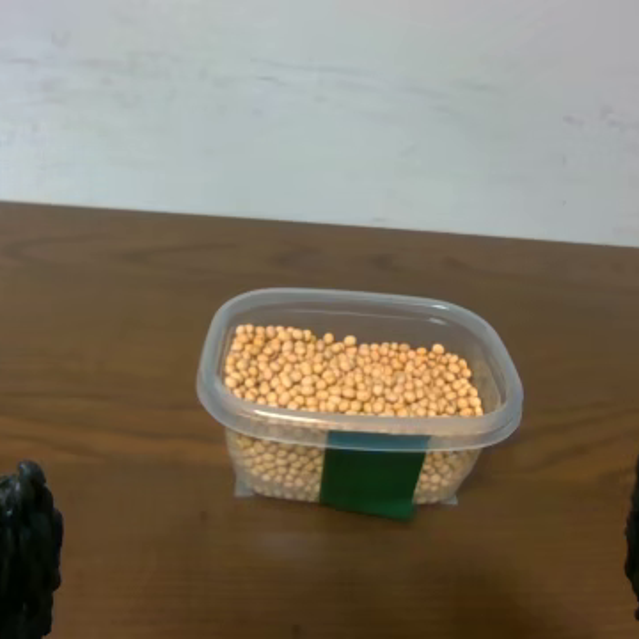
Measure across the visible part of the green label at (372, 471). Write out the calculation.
Physical size ≈ 4.6 cm
Endpoints: (323, 463), (418, 479)
Size in the image = √((418 − 323)² + (479 − 463)²) = 96 px
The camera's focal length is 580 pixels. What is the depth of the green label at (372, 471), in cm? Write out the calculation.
Depth = focal length × physical size ÷ size in the image = 580 × 4.6 ÷ 96 = 27.8 cm
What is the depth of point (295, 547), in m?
0.280
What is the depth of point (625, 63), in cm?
55.6
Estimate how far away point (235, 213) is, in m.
0.612
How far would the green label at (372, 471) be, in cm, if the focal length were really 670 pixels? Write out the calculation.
Depth = focal length × physical size ÷ size in the image = 670 × 4.6 ÷ 96 = 32.1 cm
